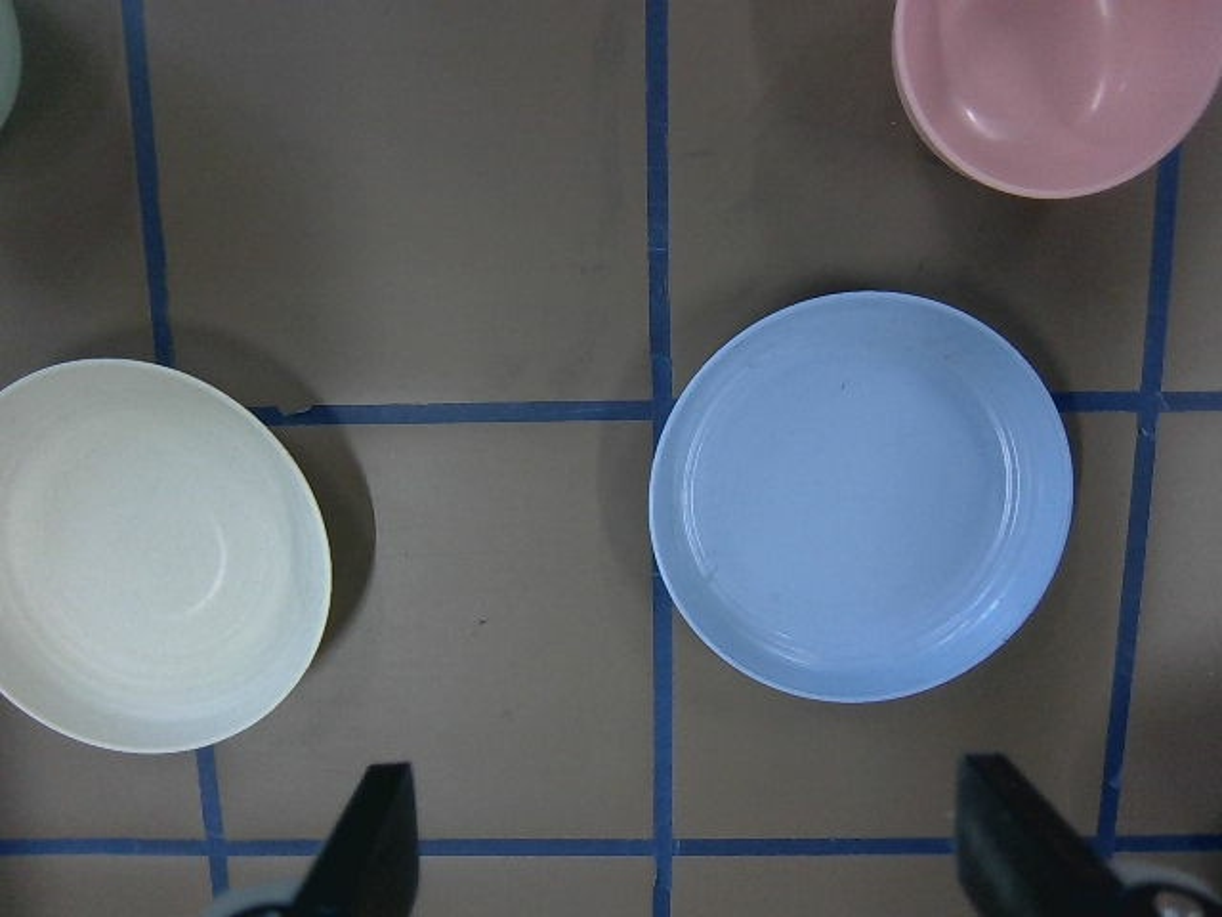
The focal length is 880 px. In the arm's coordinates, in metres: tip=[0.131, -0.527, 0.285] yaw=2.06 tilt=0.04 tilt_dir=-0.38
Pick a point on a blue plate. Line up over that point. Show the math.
Blue plate: pixel (860, 493)
Where the gripper would land: (659, 511)
Gap right in the image ~ 0.102 m
Gap up in the image ~ 0.004 m
Image right, in the arm's axes = (cos(yaw), sin(yaw)) = (cos(2.06), sin(2.06)) = (-0.470, 0.883)
Image up, in the arm's axes = (-sin(yaw), cos(yaw)) = (-0.883, -0.470)
Move = gap right * image right + gap up * image up = 0.102 * (-0.470, 0.883) + 0.004 * (-0.883, -0.470) = (-0.051, 0.088) m
New position = tip + move = (0.131, -0.527) + (-0.051, 0.088) = (0.080, -0.439) m
Distance to move = sqrt((-0.051)**2 + 0.088**2) = 0.102 m
Lined up before the move (within 0.02 m)? 0.102 >= 0.02, so no
